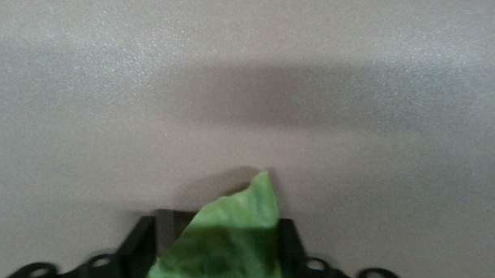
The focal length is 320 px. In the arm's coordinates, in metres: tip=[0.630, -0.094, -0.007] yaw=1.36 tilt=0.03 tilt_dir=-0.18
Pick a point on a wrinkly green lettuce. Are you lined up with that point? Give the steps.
Wrinkly green lettuce: at (221, 269)
Where the gripper would land: (216, 241)
Error right in the picture ≈ 0.004 m
Error up in the picture ≈ -0.002 m
Picture right, in the arm's axes = (cos(yaw), sin(yaw)) = (cos(1.36), sin(1.36)) = (0.209, 0.978)
Picture up, in the arm's axes = (-sin(yaw), cos(yaw)) = (-0.978, 0.209)
Move = error right × picture right + error up × picture up = 0.004 × (0.209, 0.978) + (-0.002) × (-0.978, 0.209) = (0.003, 0.003) m
Goal = tip + move = (0.630, -0.094) + (0.003, 0.003) = (0.633, -0.091) m
Distance to move = √(0.003² + 0.003²) = 0.004 m
Lined up (within 0.02 m)? 0.004 < 0.02, so yes
